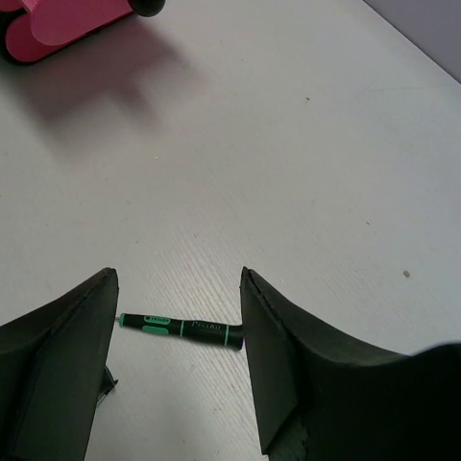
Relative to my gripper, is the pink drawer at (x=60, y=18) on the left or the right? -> Left, as far as I can tell.
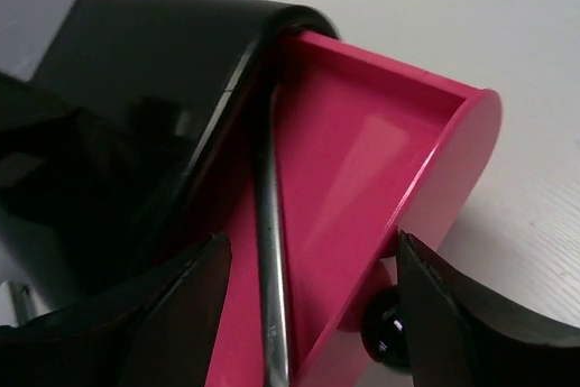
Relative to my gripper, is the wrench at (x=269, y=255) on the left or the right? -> Left, as far as I can tell.
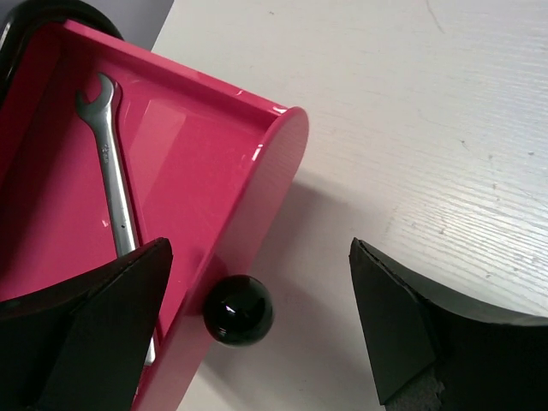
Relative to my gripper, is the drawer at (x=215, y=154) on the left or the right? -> Left, as far as I can tell.
